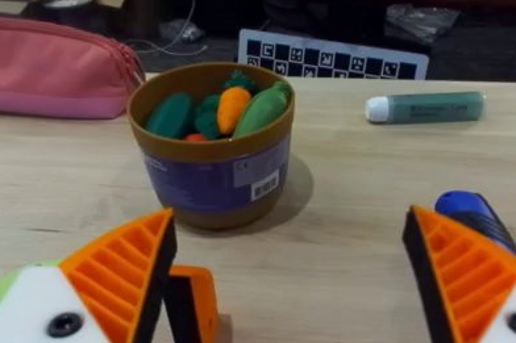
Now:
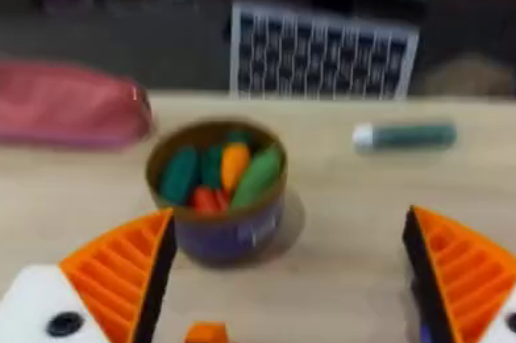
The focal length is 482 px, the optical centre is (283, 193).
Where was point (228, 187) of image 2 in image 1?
[224, 128]
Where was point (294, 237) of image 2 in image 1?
[299, 206]
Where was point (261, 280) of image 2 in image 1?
[260, 245]
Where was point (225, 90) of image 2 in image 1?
hidden
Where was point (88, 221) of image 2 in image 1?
[64, 184]
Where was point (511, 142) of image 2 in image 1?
out of view
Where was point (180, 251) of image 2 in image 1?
hidden
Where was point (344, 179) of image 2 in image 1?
[357, 148]
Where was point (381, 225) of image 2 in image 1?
[401, 192]
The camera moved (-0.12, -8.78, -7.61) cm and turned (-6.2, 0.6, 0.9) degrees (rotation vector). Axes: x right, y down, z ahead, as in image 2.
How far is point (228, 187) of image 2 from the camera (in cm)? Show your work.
Match in image 1: (224, 128)
Lens distortion: small
With the camera's turn undone = (224, 128) rotated by (6.2, -0.6, -0.9) degrees = (216, 75)
Shift in y = 75 − 187 = -112 px
Pixels from centre = 75 − 193 = -118 px
Depth = (focal length × move down − pixels from centre × move ahead) / shift = (482 × (-8.78) − (-118) × (-7.61)) / (-112) = (-4231.96 − 897.98) / (-112) = -5129.94 / (-112) = 45.8 cm
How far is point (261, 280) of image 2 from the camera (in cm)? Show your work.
Match in image 1: (260, 245)
Lens distortion: small
With the camera's turn undone = (260, 245) rotated by (6.2, -0.6, -0.9) degrees = (255, 193)
Shift in y = 193 − 280 = -87 px
Pixels from centre = 193 − 193 = 0 px
Depth = (focal length × move down − pixels from centre × move ahead) / shift = (482 × (-8.78) − 0 × (-7.61)) / (-87) = (-4231.96 − 0) / (-87) = -4231.96 / (-87) = 48.6 cm
